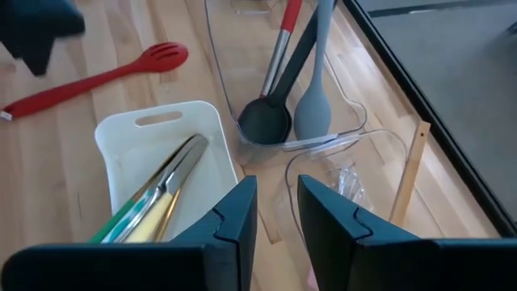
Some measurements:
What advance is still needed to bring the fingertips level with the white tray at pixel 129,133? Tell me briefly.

21.0 cm or so.

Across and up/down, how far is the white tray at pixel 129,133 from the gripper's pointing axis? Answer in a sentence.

Shift 16.8 cm left and 4.6 cm down.

